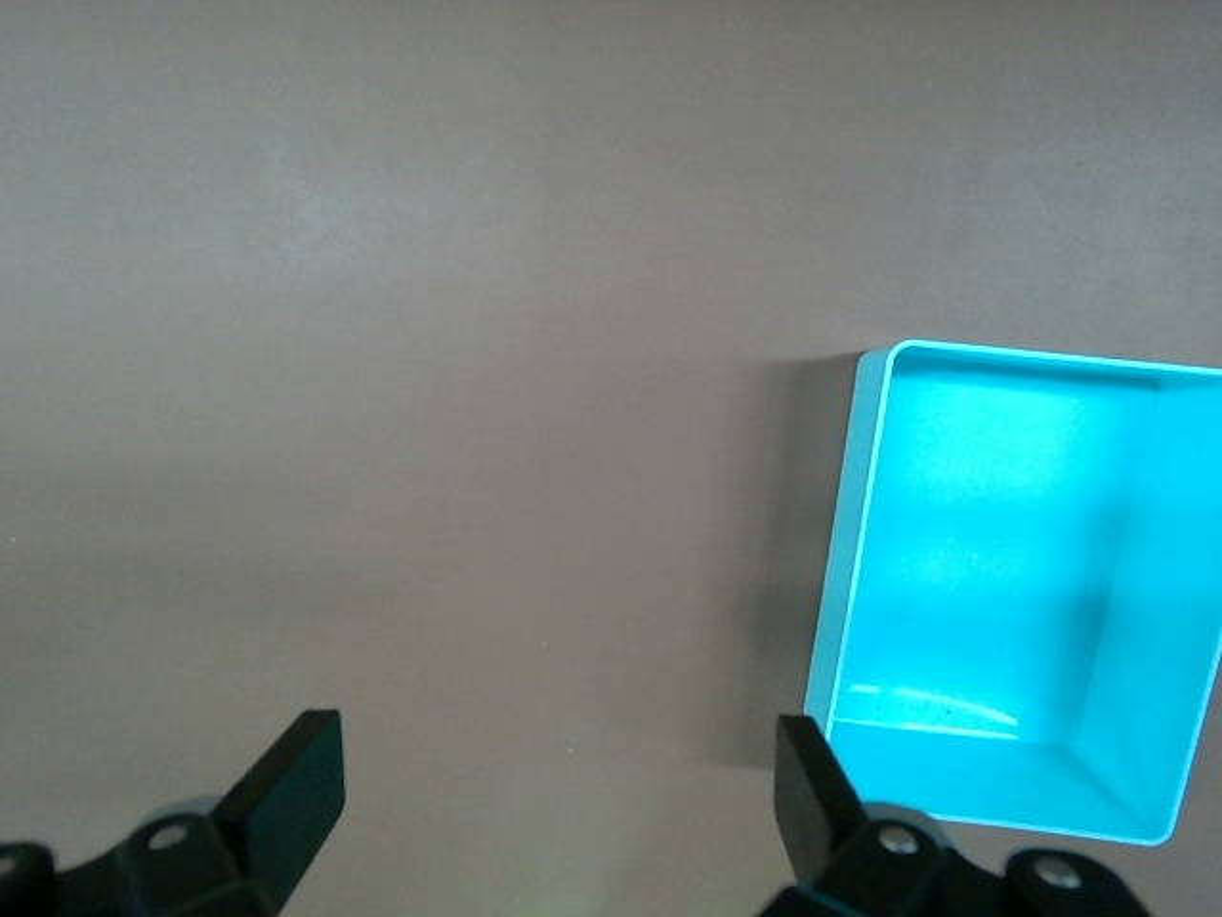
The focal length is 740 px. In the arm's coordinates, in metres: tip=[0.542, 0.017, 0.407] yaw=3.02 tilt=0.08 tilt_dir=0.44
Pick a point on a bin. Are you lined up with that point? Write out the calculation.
Bin: pixel (850, 553)
Going straight down, the gripper lands at: (632, 454)
Offset right in the picture ≈ 0.148 m
Offset up in the picture ≈ -0.056 m
Picture right, in the arm's axes = (cos(yaw), sin(yaw)) = (cos(3.02), sin(3.02)) = (-0.993, 0.121)
Picture up, in the arm's axes = (-sin(yaw), cos(yaw)) = (-0.121, -0.993)
Move = offset right × picture right + offset up × picture up = 0.148 × (-0.993, 0.121) + (-0.056) × (-0.121, -0.993) = (-0.140, 0.074) m
Goal = tip + move = (0.542, 0.017) + (-0.140, 0.074) = (0.402, 0.091) m
Distance to move = √((-0.140)² + 0.074²) = 0.158 m
Lined up (within 0.02 m)? 0.158 ≥ 0.02, so no
